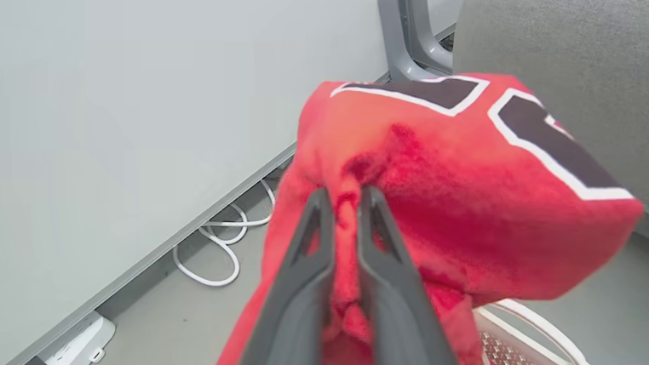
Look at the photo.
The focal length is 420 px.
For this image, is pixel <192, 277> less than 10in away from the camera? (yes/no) no
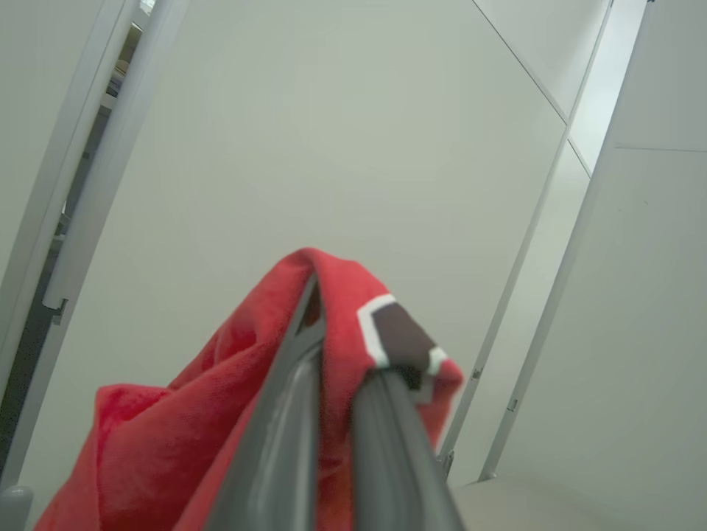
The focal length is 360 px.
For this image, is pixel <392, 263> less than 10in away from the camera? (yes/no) no
